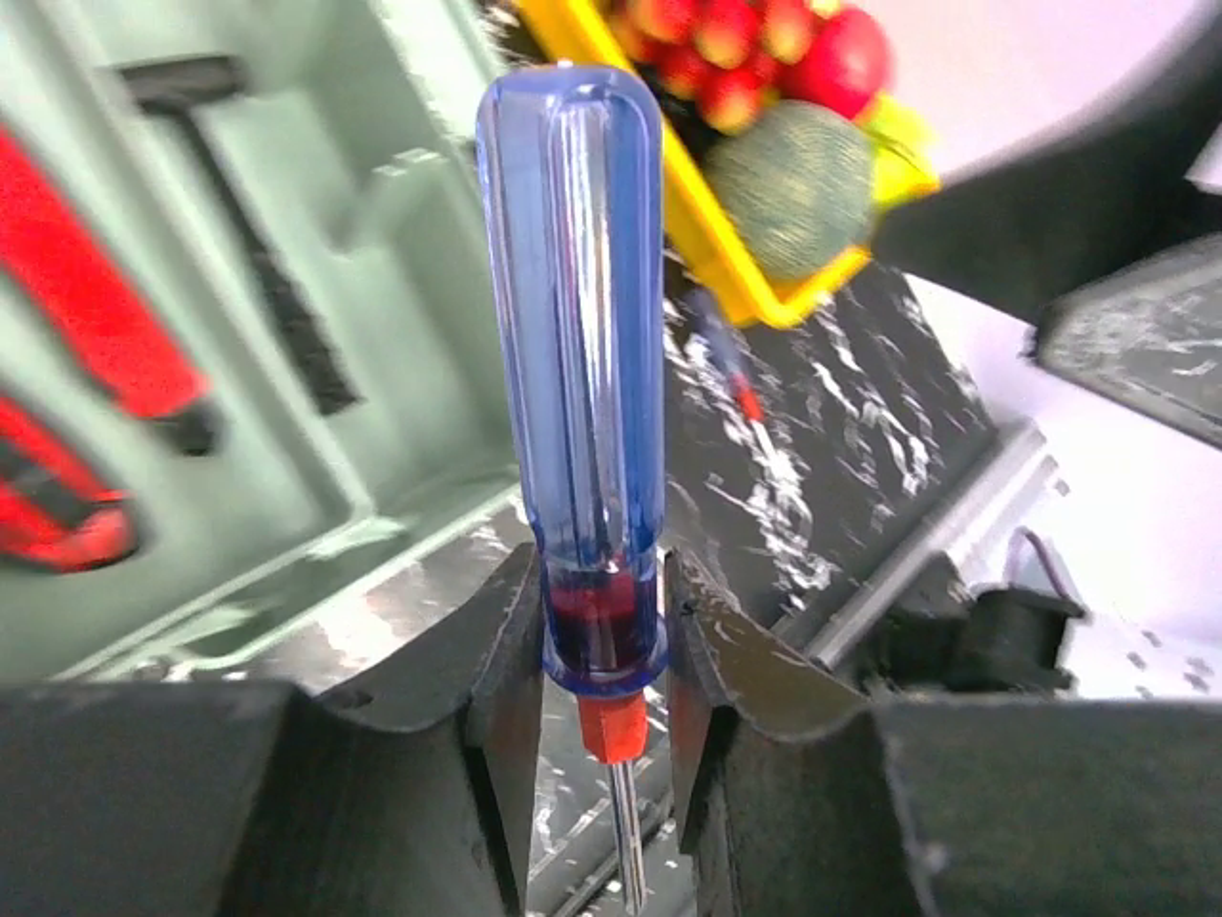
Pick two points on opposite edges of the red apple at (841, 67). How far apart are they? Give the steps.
Actual size ≈ 5.5 cm
Edges: (814, 44), (873, 96)
Apparent size = sqrt((873 - 814)^2 + (96 - 44)^2) = 79 px
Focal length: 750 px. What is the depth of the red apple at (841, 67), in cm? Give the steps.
Distance from the camera = focal length * actual size / apparent size = 750 * 5.5 / 79 = 52.2 cm
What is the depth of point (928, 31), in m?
0.631
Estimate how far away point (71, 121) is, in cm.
26.4
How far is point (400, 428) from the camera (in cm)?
43.9
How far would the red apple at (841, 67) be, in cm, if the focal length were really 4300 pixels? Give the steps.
Distance from the camera = focal length * actual size / apparent size = 4300 * 5.5 / 79 = 299.4 cm
